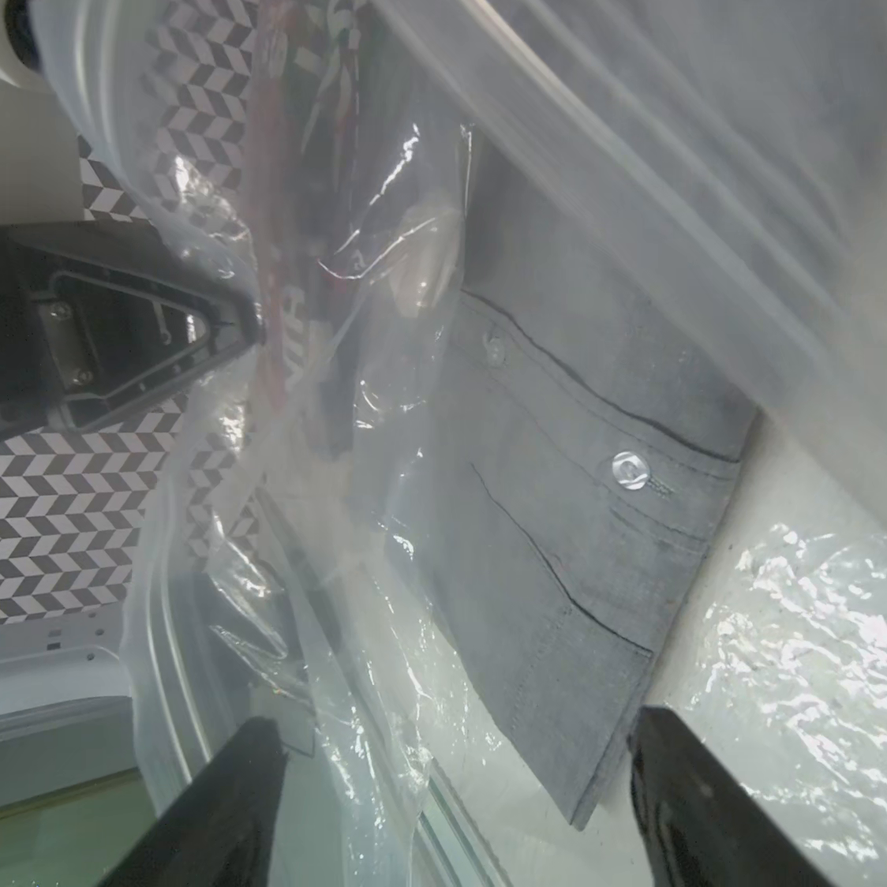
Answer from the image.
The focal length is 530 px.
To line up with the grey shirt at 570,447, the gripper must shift right.
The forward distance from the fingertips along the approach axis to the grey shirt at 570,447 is 11.0 cm.
